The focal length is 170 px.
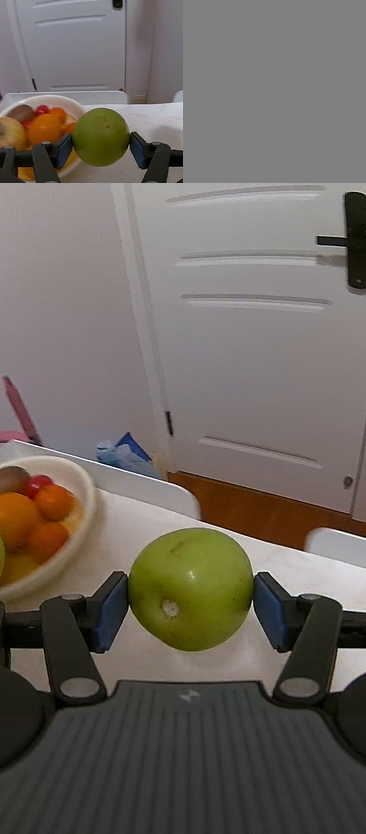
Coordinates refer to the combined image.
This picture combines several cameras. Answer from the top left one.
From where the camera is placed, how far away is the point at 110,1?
994mm

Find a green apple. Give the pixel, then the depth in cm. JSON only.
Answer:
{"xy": [100, 137], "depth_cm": 12.5}

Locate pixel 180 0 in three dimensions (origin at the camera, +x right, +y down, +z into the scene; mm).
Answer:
(372, -397, 586)

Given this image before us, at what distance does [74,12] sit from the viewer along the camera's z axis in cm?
105.6

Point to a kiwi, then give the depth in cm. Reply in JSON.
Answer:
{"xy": [23, 111], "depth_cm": 30.8}

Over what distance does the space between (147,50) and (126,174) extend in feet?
3.581

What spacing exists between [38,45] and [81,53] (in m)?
0.335

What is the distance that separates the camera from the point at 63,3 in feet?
3.358

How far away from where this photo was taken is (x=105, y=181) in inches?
8.92

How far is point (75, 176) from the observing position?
9.31 inches

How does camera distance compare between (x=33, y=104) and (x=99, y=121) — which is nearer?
(x=99, y=121)

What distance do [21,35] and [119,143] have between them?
1.262 meters

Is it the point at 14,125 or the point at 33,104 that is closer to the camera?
the point at 14,125

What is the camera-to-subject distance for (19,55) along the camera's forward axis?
4.093 feet

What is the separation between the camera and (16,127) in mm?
245

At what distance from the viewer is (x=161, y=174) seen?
66mm

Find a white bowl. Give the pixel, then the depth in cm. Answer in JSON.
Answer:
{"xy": [71, 105], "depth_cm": 33.1}

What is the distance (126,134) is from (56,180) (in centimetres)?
8.2

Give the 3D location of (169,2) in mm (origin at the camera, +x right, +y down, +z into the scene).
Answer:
(383, -448, 707)

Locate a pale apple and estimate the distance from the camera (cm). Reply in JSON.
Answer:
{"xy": [4, 136], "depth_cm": 23.0}

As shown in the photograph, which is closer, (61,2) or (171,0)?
(171,0)

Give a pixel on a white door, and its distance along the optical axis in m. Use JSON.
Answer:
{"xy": [72, 19], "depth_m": 1.085}
